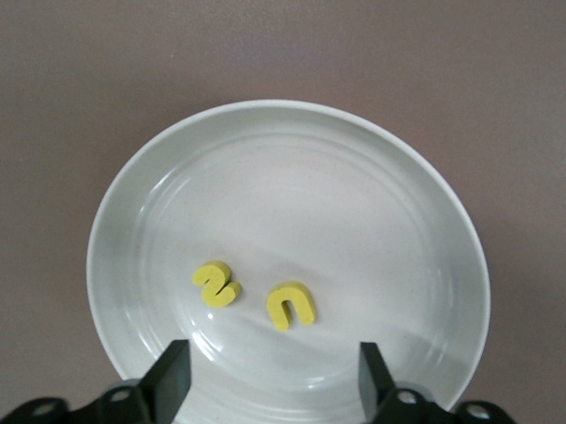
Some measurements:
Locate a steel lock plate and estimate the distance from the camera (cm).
Not visible.
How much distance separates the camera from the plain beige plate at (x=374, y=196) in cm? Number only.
17.3
